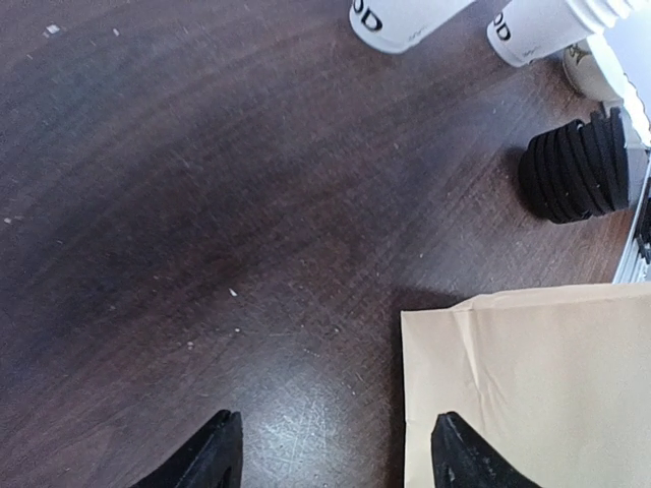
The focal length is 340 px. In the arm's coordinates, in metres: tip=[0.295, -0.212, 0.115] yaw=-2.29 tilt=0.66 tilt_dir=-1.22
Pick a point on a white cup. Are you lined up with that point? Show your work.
White cup: at (392, 25)
Going straight down, the gripper lands at: (276, 368)
Error right in the picture ≈ 0.067 m
Error up in the picture ≈ 0.236 m
Picture right, in the arm's axes = (cos(yaw), sin(yaw)) = (cos(-2.29), sin(-2.29)) = (-0.659, -0.752)
Picture up, in the arm's axes = (-sin(yaw), cos(yaw)) = (0.752, -0.659)
Move = error right × picture right + error up × picture up = 0.067 × (-0.659, -0.752) + 0.236 × (0.752, -0.659) = (0.133, -0.206) m
Goal = tip + move = (0.295, -0.212) + (0.133, -0.206) = (0.428, -0.418) m
Distance to move = √(0.133² + (-0.206)²) = 0.245 m
Lined up (within 0.02 m)? 0.245 ≥ 0.02, so no
